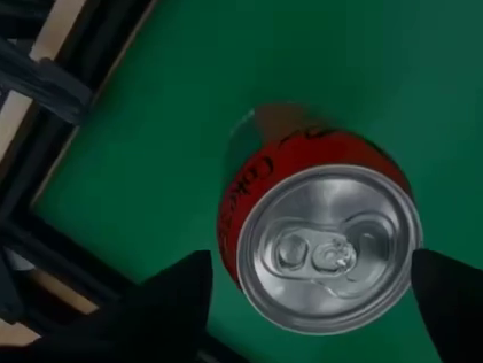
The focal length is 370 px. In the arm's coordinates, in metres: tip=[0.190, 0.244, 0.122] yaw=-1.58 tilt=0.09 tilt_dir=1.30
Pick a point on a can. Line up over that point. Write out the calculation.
Can: at (320, 236)
Going straight down, the gripper lands at: (310, 257)
Offset right in the image ~ 0.003 m
Offset up in the image ~ 0.007 m
Image right, in the arm's axes = (cos(yaw), sin(yaw)) = (cos(-1.58), sin(-1.58)) = (-0.009, -1.000)
Image up, in the arm's axes = (-sin(yaw), cos(yaw)) = (1.000, -0.009)
Move = offset right * image right + offset up * image up = 0.003 * (-0.009, -1.000) + 0.007 * (1.000, -0.009) = (0.007, -0.003) m
New position = tip + move = (0.190, 0.244) + (0.007, -0.003) = (0.197, 0.241) m
Length of the move = sqrt(0.007**2 + (-0.003)**2) = 0.008 m
Lined up before moving (within 0.02 m)? 0.008 < 0.02, so yes
